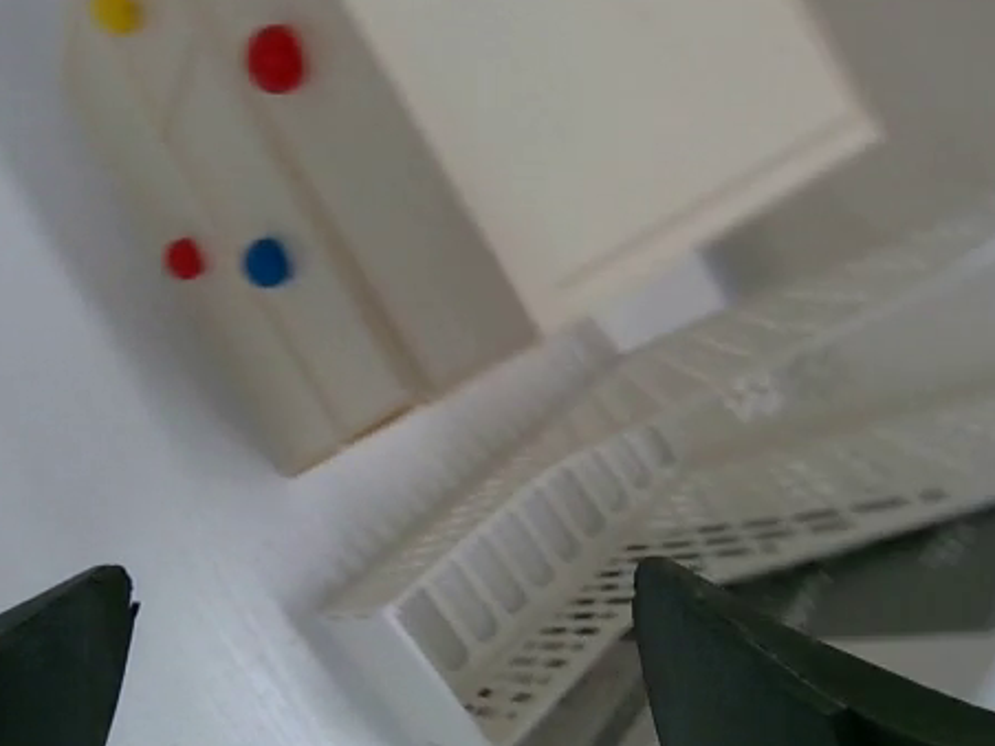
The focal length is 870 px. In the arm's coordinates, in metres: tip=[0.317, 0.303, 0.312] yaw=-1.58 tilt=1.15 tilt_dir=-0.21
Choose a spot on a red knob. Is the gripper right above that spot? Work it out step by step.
Red knob: at (278, 64)
Spot straight below the gripper: (149, 641)
Offset right in the image ≈ -0.001 m
Offset up in the image ≈ 0.157 m
Image right, in the arm's axes = (cos(yaw), sin(yaw)) = (cos(-1.58), sin(-1.58)) = (-0.009, -1.000)
Image up, in the arm's axes = (-sin(yaw), cos(yaw)) = (1.000, -0.009)
Move = offset right × image right + offset up × image up = -0.001 × (-0.009, -1.000) + 0.157 × (1.000, -0.009) = (0.157, 0.000) m
New position = tip + move = (0.317, 0.303) + (0.157, 0.000) = (0.474, 0.303) m
Length of the move = √(0.157² + 0.000²) = 0.157 m
Lined up (within 0.02 m)? 0.157 ≥ 0.02, so no
